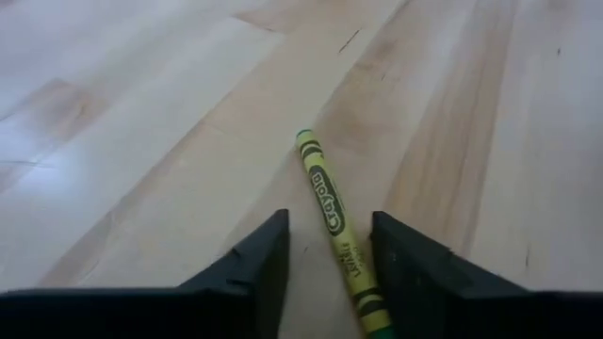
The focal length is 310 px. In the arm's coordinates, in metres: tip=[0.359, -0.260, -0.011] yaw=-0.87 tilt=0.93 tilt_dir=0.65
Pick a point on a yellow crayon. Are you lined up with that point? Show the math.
Yellow crayon: at (339, 231)
Going straight down, the gripper lands at: (332, 225)
Gap right in the image: about 0.001 m
Gap up in the image: about -0.005 m
Image right, in the arm's axes = (cos(yaw), sin(yaw)) = (cos(-0.87), sin(-0.87)) = (0.645, -0.764)
Image up, in the arm's axes = (-sin(yaw), cos(yaw)) = (0.764, 0.645)
Move = gap right * image right + gap up * image up = 0.001 * (0.645, -0.764) + (-0.005) * (0.764, 0.645) = (-0.003, -0.004) m
Goal = tip + move = (0.359, -0.260) + (-0.003, -0.004) = (0.356, -0.264) m
Distance to move = sqrt((-0.003)^2 + (-0.004)^2) = 0.005 m
Lined up (within 0.02 m)? 0.005 < 0.02, so yes
